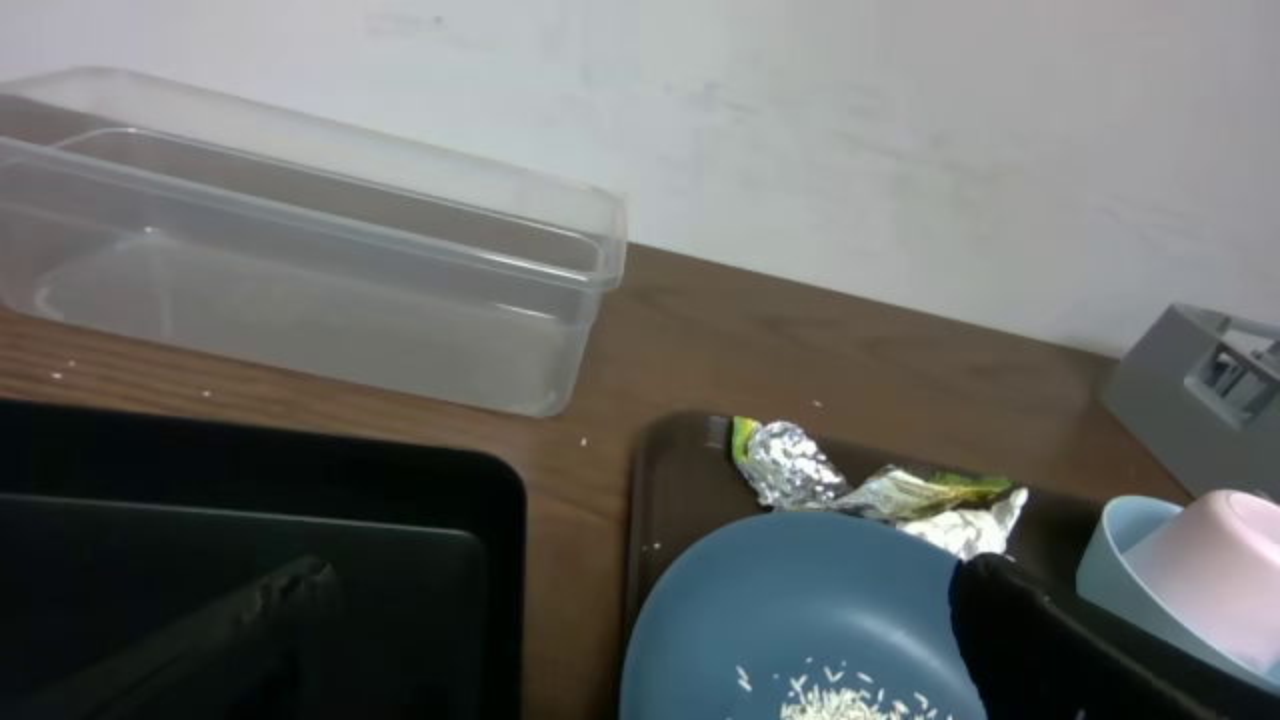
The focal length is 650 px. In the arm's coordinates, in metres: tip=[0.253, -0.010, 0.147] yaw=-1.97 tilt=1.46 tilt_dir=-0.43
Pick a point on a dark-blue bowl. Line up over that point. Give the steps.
Dark-blue bowl: at (801, 621)
Where the gripper would land: below the image
Offset right in the image ≈ 0.115 m
Offset up in the image ≈ 0.119 m
Image right, in the arm's axes = (cos(yaw), sin(yaw)) = (cos(-1.97), sin(-1.97)) = (-0.389, -0.921)
Image up, in the arm's axes = (-sin(yaw), cos(yaw)) = (0.921, -0.389)
Move = offset right × image right + offset up × image up = 0.115 × (-0.389, -0.921) + 0.119 × (0.921, -0.389) = (0.065, -0.152) m
Target = tip + move = (0.253, -0.010) + (0.065, -0.152) = (0.318, -0.162) m
Distance to move = √(0.065² + (-0.152)²) = 0.165 m
Already lined up (within 0.02 m)? 0.165 ≥ 0.02, so no
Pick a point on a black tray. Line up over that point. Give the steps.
Black tray: at (241, 499)
Where the gripper would land: below the image
Offset right in the image ≈ -0.129 m
Offset up in the image ≈ 0.131 m
Image right, in the arm's axes = (cos(yaw), sin(yaw)) = (cos(-1.97), sin(-1.97)) = (-0.389, -0.921)
Image up, in the arm's axes = (-sin(yaw), cos(yaw)) = (0.921, -0.389)
Move = offset right × image right + offset up × image up = -0.129 × (-0.389, -0.921) + 0.131 × (0.921, -0.389) = (0.171, 0.068) m
Target = tip + move = (0.253, -0.010) + (0.171, 0.068) = (0.424, 0.058) m
Distance to move = √(0.171² + 0.068²) = 0.184 m
Already lined up (within 0.02 m)? 0.184 ≥ 0.02, so no
